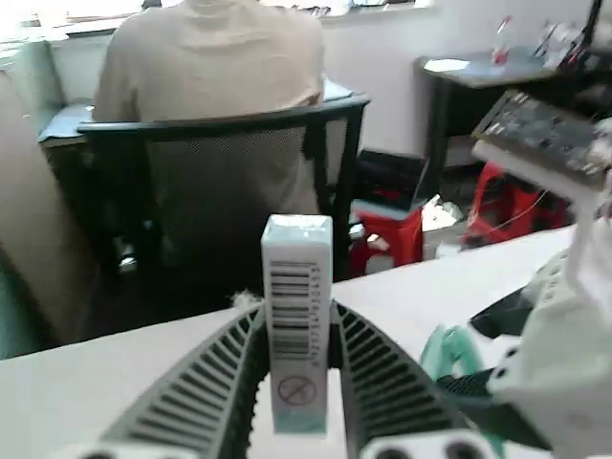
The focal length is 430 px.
From this vantage point, how far off is point [316, 180], in cm? Use a full sentence.
In this image, the depth of point [316, 180] is roughly 87.1 cm.
Point [121, 401] is how far from the camera, in cm? Use a full sentence.
The depth of point [121, 401] is 46.8 cm.
Quick one: depth of point [44, 375], in cm? Use a full sentence.
The camera depth at point [44, 375] is 50.8 cm.
is the camera less than 6 cm away from point [221, 367]
Yes or no?
No
Need to know the nearer one: point [243, 19] or point [200, 360]. Use a full sentence.
When point [243, 19] and point [200, 360] are compared by distance to the camera, the closer is point [200, 360].
what is distance of point [396, 296] to the camera
Measure in cm. Use a full sentence.
Judging by eye, point [396, 296] is 58.5 cm from the camera.
Point [221, 367] to point [200, 360], how far, in cm? Use a full sentence.
The segment joining point [221, 367] and point [200, 360] has a length of 0.5 cm.
